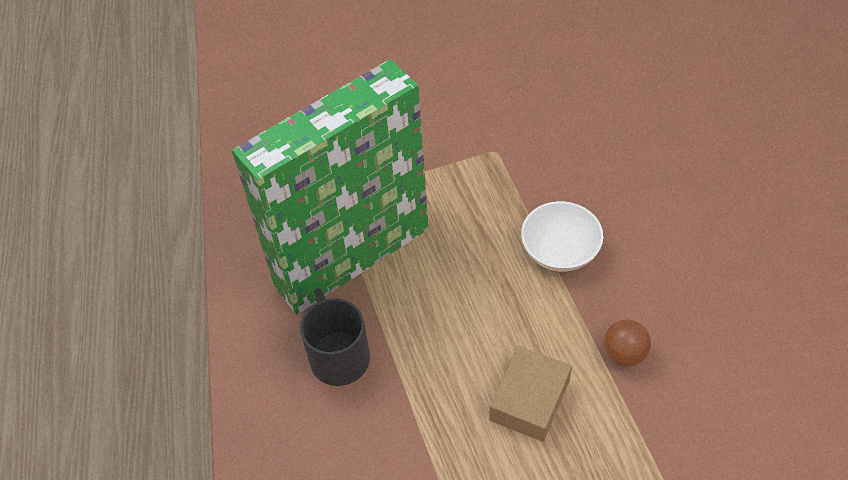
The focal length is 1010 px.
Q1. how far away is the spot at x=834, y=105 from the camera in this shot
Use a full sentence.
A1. The distance between the lens and the spot at x=834, y=105 is 4.8 feet.

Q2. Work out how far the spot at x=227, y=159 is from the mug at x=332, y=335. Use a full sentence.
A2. The 3D distance between the spot at x=227, y=159 and the mug at x=332, y=335 comes to 1.1 feet.

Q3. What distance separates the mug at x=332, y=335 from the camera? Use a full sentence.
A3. The camera's distance to the mug at x=332, y=335 comes out to 4.2 feet.

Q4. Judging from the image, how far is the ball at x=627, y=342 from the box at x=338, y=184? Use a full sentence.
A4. The estimated distance from the box at x=338, y=184 to the ball at x=627, y=342 is 1.3 feet.

